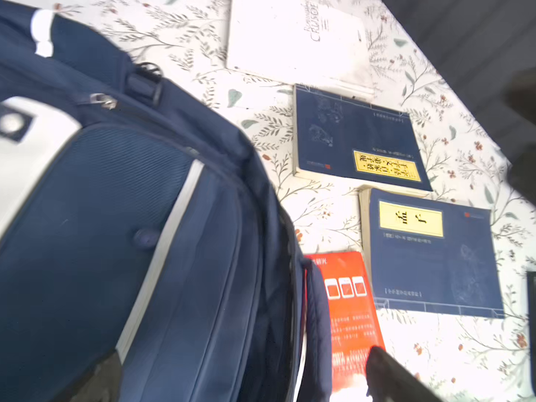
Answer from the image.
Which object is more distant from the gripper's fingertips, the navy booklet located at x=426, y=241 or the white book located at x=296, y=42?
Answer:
white book
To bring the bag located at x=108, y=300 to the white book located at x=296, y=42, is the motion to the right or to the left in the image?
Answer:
right
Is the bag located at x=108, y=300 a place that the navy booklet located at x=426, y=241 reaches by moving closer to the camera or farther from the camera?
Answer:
closer
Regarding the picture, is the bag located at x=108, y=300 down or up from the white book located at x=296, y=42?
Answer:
down
